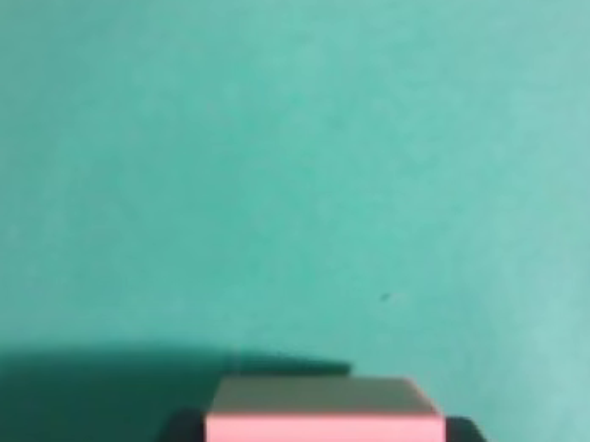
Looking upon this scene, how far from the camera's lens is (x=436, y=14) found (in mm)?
136

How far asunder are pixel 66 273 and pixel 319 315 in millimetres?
42

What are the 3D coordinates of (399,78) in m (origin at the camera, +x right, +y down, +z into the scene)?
(0.017, -0.023, 0.137)

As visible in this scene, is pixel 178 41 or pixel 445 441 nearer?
pixel 445 441

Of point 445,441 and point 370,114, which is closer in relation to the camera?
point 445,441

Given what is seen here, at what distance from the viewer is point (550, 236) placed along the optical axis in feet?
0.47

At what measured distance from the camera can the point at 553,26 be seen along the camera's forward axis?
0.14 meters

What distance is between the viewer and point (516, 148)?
140 mm

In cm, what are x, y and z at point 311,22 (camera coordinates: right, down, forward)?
(0.3, -3.2, 13.4)

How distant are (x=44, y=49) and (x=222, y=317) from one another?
0.05 m

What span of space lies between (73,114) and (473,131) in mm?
65

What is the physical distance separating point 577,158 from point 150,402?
8.3 cm

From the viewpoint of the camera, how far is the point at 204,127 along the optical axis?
5.31 inches

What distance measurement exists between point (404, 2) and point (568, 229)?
0.05m

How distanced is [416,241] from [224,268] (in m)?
0.03

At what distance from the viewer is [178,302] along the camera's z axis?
13.8 centimetres

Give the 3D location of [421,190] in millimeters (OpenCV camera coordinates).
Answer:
(21, -5, 139)

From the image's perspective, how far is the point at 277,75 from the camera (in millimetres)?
135

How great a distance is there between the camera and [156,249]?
0.449ft

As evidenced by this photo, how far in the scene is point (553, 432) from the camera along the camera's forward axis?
14.8 centimetres
